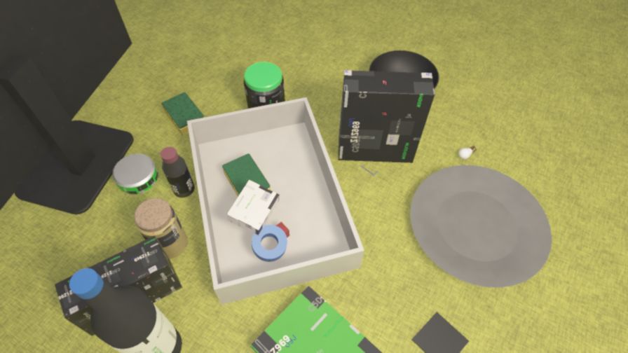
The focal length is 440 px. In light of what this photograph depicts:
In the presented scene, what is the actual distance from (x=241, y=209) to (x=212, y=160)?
212mm

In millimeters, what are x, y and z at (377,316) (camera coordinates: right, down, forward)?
(111, 246, 774)

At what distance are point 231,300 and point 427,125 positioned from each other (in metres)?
0.58

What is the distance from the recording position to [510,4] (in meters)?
1.29

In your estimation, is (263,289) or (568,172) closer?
(263,289)

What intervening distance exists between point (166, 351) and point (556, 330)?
652 millimetres

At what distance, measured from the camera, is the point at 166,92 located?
107.9 centimetres

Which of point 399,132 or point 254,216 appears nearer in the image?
point 254,216

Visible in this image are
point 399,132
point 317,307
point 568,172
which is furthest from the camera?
point 568,172

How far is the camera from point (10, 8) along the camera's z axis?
708 millimetres

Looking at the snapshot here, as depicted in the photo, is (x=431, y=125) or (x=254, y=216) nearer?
(x=254, y=216)

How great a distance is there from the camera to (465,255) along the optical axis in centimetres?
83.6

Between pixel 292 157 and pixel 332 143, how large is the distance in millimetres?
98

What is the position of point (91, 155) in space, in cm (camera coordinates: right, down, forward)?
(-47.5, -4.4, 94.3)

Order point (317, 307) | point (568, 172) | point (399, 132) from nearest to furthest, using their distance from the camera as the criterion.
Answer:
point (317, 307), point (399, 132), point (568, 172)

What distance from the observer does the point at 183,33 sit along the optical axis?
3.956 ft

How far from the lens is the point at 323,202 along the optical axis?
2.959ft

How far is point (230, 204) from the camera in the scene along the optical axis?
89.7 centimetres

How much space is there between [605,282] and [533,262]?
0.445 feet

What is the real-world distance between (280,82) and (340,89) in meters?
0.18

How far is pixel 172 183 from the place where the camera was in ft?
2.84

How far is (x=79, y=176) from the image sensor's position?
926 mm

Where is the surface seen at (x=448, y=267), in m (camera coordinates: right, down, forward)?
(0.246, 0.166, 0.810)
